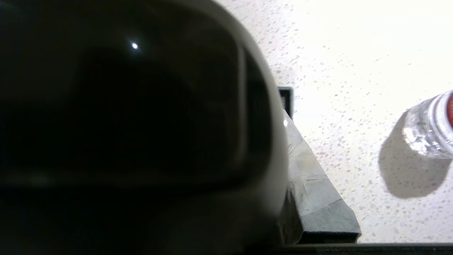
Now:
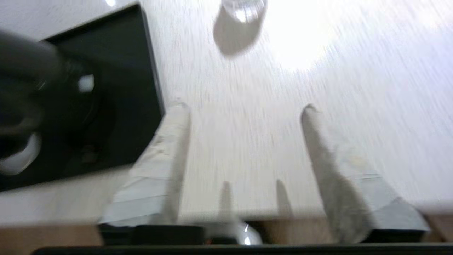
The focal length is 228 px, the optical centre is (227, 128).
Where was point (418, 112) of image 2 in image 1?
out of view
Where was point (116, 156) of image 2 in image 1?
out of view
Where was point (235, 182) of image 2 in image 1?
out of view
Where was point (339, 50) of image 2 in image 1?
out of view
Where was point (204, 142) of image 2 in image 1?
out of view
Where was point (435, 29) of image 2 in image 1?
out of view
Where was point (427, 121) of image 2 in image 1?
out of view
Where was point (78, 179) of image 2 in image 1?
out of view
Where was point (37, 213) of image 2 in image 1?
out of view
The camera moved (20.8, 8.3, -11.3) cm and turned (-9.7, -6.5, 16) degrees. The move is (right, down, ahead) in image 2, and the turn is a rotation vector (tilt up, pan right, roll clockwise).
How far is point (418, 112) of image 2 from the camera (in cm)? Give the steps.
In image 1: out of view, so can't triangulate
Depth ≈ 25.0 cm
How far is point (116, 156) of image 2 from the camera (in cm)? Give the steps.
In image 1: out of view, so can't triangulate
Depth ≈ 35.1 cm
